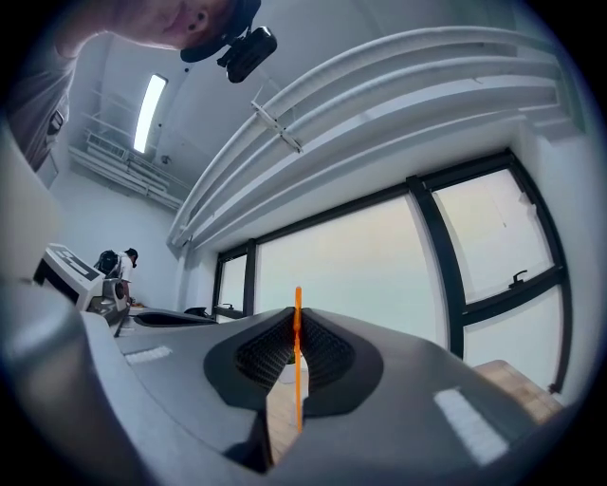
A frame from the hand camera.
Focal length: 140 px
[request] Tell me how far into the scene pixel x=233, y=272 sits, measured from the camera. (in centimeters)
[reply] 171.3
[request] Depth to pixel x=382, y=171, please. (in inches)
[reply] 29.3
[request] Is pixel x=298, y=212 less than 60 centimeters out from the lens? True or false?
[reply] false
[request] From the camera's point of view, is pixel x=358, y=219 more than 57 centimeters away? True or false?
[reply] true
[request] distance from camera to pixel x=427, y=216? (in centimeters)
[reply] 66.3
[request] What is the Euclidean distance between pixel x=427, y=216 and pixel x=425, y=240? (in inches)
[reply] 5.7
